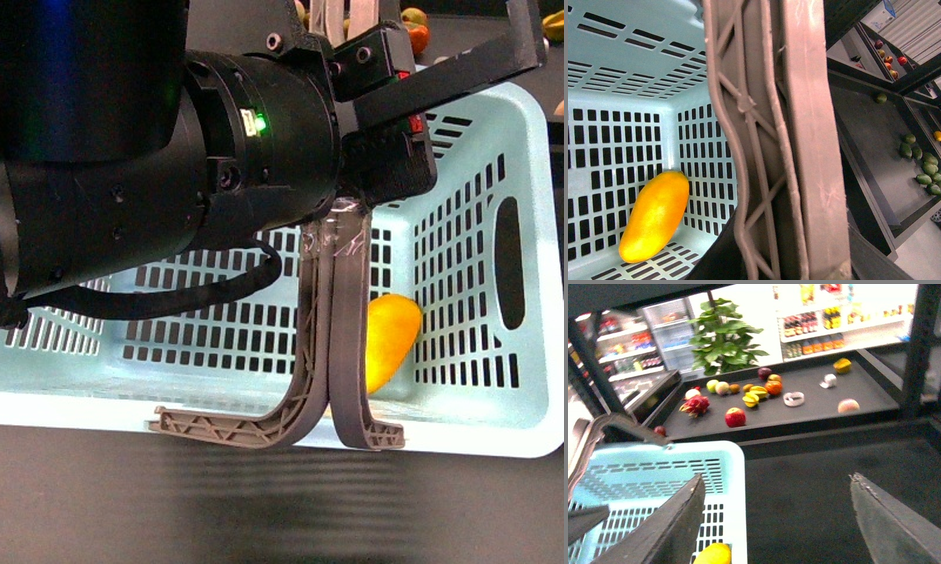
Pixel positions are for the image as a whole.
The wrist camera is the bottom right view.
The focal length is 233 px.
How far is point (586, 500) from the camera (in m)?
0.490
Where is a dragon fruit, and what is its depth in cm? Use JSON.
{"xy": [695, 405], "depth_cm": 115.9}
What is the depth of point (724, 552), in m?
0.397
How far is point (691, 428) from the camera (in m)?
1.117
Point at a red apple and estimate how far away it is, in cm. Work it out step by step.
Position in the image: (735, 417)
Endpoints: (724, 417), (745, 417)
Size in pixels = 745 - 724 = 21 px
Physical size ≈ 9.2 cm
Depth = focal length · physical size / size in pixels = 233 · 9.2 / 21 = 102.1 cm
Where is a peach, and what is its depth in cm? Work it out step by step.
Position in the image: (848, 405)
Endpoints: (838, 407), (858, 403)
Size in pixels = √((858 - 838)² + (407 - 403)²) = 20 px
Physical size ≈ 8.0 cm
Depth = focal length · physical size / size in pixels = 233 · 8.0 / 20 = 93.2 cm
